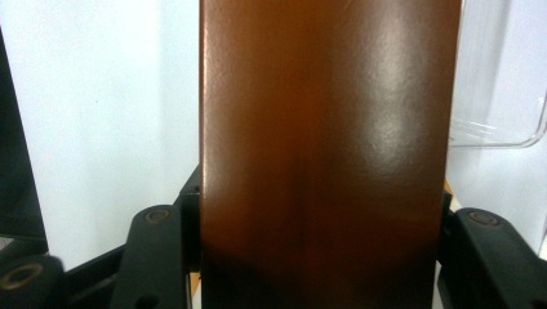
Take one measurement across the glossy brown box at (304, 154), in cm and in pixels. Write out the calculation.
True size ~ 6.0 cm
Edges: (201, 154), (445, 154)
Apparent size = 445 - 201 = 244 px
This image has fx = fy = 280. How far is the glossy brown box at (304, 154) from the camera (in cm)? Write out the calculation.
Distance from the camera = focal length * true size / apparent size = 280 * 6.0 / 244 = 6.9 cm
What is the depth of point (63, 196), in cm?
23.0
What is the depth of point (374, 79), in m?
0.066
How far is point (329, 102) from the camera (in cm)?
6.8
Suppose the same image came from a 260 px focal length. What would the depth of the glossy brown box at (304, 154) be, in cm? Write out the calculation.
Distance from the camera = focal length * true size / apparent size = 260 * 6.0 / 244 = 6.4 cm
